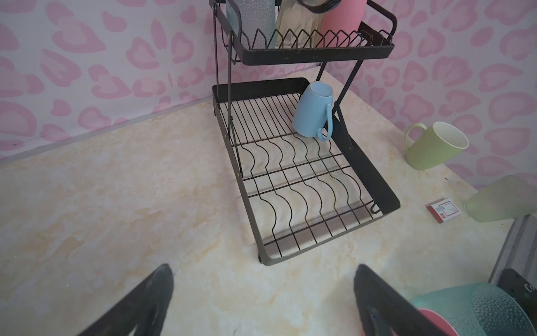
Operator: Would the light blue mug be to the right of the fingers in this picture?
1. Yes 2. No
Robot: 1
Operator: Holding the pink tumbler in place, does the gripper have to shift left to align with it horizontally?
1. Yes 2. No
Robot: 2
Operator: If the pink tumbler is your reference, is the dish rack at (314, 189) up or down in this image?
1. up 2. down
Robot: 2
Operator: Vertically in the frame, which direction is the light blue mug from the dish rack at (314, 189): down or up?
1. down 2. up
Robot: 2
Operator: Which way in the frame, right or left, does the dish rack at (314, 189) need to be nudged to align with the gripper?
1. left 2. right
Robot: 1
